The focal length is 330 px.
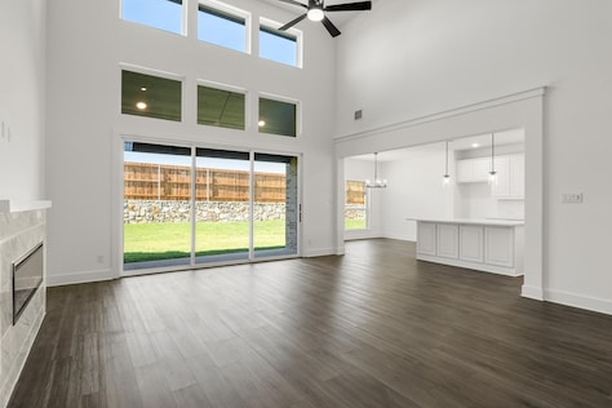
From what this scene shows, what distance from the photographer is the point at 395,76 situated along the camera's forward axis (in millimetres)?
6435

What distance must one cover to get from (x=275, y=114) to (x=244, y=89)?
862mm

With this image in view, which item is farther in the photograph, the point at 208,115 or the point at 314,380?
the point at 208,115

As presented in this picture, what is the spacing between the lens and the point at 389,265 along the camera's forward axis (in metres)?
6.46

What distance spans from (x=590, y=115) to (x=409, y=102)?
288 cm

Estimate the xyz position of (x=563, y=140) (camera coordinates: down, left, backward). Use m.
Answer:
(-0.80, -3.21, -3.94)

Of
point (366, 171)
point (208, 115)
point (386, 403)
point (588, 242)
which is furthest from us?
point (366, 171)

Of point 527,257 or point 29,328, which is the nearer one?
point 29,328

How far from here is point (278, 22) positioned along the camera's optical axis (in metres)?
7.28

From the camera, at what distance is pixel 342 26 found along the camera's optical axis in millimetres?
7858

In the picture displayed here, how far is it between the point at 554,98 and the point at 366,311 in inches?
141

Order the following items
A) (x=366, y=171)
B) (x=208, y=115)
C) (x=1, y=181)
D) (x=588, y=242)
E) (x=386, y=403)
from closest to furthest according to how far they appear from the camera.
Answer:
(x=386, y=403) < (x=1, y=181) < (x=588, y=242) < (x=208, y=115) < (x=366, y=171)

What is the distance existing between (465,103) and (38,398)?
228 inches

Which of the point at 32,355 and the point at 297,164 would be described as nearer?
the point at 32,355

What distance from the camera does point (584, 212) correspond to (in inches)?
149

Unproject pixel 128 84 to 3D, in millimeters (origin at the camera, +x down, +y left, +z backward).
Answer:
(-2053, 3018, -5778)

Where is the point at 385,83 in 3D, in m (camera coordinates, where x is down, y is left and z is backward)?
(-2.48, -1.65, -6.65)

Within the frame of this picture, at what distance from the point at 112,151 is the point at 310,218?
404 cm

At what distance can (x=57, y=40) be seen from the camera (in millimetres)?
5078

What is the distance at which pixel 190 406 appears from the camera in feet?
6.64

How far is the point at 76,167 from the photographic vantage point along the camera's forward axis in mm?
5194

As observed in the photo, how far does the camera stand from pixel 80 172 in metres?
5.22

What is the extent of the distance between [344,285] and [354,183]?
23.6ft
